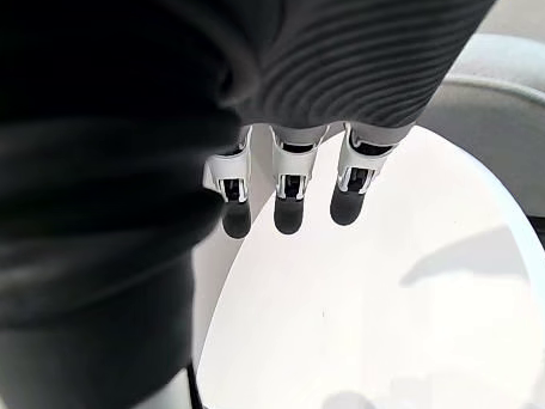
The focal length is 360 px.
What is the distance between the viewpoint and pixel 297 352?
34.7cm

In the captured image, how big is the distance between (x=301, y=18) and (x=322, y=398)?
29.8cm

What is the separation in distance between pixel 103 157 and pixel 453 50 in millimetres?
66

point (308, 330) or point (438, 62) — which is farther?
point (308, 330)

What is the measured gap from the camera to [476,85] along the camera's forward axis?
0.34m

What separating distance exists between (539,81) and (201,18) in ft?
1.26

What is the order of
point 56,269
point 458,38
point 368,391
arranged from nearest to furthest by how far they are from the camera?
point 56,269
point 458,38
point 368,391

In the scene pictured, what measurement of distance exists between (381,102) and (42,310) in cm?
7.6

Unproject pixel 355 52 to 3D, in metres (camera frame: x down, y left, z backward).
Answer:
(-0.027, -0.015, -0.068)

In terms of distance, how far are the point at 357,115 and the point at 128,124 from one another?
55 millimetres

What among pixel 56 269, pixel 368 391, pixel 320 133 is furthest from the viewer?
pixel 368 391

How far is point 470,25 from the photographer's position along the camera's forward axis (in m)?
0.07

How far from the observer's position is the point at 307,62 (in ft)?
0.23

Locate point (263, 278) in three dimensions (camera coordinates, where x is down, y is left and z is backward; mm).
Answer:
(101, 13, -484)

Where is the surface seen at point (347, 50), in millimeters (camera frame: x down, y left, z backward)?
(-27, -13, -67)

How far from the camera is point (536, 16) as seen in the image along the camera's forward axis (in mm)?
406

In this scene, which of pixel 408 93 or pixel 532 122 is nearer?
pixel 408 93

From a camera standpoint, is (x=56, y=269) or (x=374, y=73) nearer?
(x=56, y=269)

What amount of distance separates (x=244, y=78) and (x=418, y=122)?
1.308 feet

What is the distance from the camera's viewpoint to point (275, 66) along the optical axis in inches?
2.72

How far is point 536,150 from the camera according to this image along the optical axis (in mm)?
377

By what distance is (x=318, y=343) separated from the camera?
0.32m

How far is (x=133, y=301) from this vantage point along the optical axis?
55 mm
